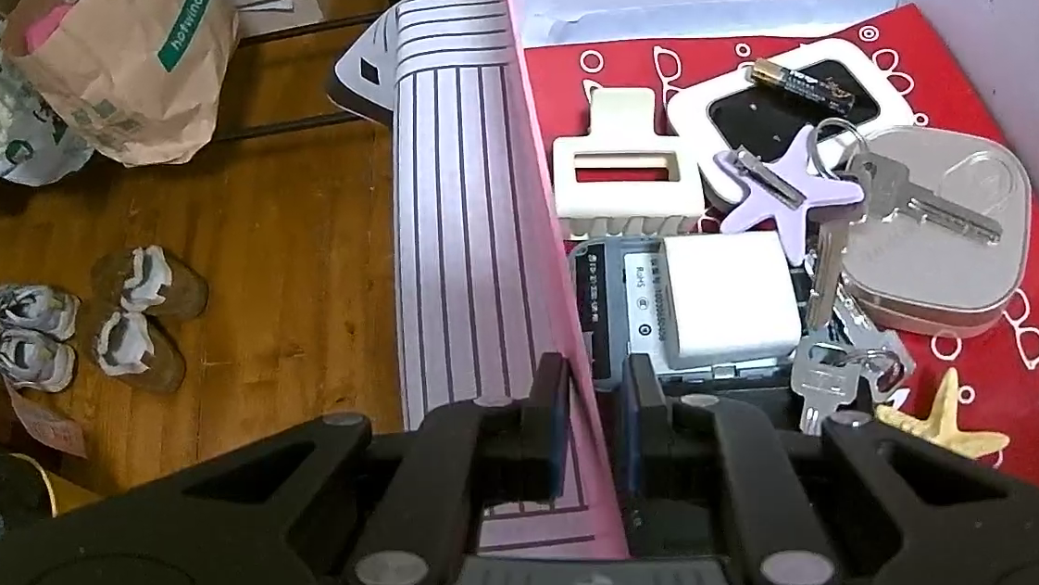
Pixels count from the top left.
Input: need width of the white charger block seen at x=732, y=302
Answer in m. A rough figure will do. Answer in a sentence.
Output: A gripper closing on the white charger block seen at x=732, y=302 needs an opening of about 0.04 m.
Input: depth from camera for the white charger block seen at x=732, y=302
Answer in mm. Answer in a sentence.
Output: The white charger block seen at x=732, y=302 appears at a camera distance of 218 mm.
